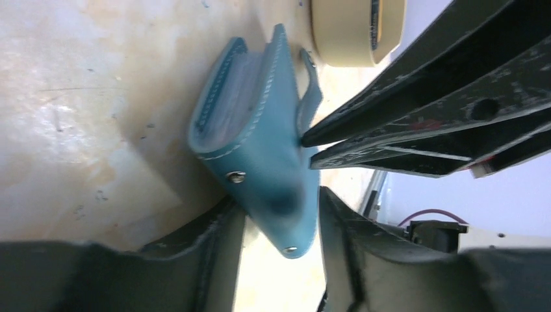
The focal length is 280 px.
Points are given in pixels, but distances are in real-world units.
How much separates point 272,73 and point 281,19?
77 millimetres

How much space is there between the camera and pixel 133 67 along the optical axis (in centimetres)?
9.1

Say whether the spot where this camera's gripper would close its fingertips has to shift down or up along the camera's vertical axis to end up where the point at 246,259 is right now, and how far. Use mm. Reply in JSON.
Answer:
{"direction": "down", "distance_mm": 43}

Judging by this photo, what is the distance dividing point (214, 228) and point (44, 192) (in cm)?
4.6

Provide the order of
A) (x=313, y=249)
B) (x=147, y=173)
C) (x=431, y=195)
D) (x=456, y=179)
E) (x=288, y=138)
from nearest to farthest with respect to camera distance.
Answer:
1. (x=147, y=173)
2. (x=288, y=138)
3. (x=313, y=249)
4. (x=456, y=179)
5. (x=431, y=195)

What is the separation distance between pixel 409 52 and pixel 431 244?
1.195ft

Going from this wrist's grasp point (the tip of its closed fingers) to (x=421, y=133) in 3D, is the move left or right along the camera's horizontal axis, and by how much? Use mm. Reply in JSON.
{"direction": "right", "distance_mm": 58}

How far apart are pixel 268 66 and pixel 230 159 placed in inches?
1.67

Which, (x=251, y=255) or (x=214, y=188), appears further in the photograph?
(x=251, y=255)

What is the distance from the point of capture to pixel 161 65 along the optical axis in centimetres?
10.0

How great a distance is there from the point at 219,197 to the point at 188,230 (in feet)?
0.166

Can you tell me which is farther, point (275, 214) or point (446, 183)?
point (446, 183)

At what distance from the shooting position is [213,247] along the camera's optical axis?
83mm

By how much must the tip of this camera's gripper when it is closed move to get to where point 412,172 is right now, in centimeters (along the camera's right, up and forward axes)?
(7.4, 1.0, 0.6)

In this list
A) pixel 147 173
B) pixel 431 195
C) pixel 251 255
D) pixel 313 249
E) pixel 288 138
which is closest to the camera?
pixel 147 173

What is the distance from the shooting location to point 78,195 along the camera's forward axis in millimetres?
81

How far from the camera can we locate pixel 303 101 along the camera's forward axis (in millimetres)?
153

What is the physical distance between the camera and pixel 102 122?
0.084 meters

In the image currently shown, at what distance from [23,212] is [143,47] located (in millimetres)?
59

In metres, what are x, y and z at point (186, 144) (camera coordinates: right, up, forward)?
(-0.038, 0.005, 0.115)

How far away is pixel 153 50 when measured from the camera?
96mm

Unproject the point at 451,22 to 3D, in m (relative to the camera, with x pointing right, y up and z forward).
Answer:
(0.067, 0.053, 0.109)

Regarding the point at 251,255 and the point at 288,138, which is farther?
the point at 251,255

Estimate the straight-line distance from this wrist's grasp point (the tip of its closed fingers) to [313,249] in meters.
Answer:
0.148

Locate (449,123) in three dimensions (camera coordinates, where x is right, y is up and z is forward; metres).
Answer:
(0.066, 0.012, 0.107)

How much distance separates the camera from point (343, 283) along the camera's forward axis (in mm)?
86

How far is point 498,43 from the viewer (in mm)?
103
